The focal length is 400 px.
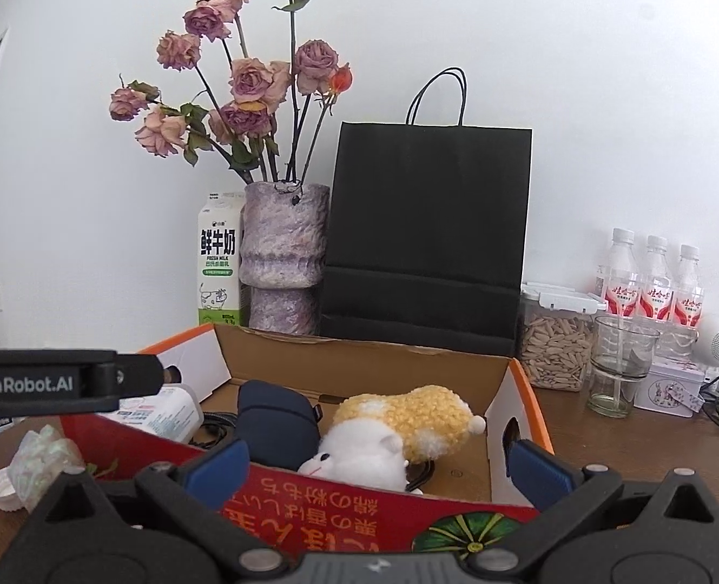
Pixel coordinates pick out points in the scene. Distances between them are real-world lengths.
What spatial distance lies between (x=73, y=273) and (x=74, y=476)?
1.043 metres

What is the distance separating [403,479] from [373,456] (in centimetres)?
2.2

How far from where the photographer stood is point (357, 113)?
1.957 ft

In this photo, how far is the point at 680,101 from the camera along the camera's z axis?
44.0cm

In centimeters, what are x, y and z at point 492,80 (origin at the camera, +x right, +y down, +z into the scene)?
(19.5, -33.1, 53.3)

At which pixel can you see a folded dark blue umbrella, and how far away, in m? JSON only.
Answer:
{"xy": [277, 422], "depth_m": 0.277}

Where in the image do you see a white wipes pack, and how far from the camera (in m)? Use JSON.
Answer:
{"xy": [164, 413], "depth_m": 0.250}

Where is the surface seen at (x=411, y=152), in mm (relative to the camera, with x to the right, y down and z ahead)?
(65, -181, 492)

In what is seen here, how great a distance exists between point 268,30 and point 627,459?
0.838 metres

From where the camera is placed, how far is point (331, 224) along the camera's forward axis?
52.2 cm

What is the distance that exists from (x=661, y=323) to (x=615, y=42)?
0.456m

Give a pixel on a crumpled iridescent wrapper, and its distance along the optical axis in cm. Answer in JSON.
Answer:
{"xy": [45, 462], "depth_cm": 17.6}

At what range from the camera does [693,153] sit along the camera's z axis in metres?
0.447

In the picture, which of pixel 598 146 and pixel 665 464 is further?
pixel 598 146

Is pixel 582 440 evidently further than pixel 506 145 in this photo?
No

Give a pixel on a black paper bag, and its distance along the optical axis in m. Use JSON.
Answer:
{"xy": [423, 227], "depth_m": 0.492}

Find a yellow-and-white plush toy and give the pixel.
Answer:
(407, 427)

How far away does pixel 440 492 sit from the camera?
10.38 inches

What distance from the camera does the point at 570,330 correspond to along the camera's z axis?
45.0cm

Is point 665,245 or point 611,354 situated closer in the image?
point 611,354

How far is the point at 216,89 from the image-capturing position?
66.3cm

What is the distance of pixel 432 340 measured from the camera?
19.65 inches

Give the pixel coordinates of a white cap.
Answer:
(4, 489)
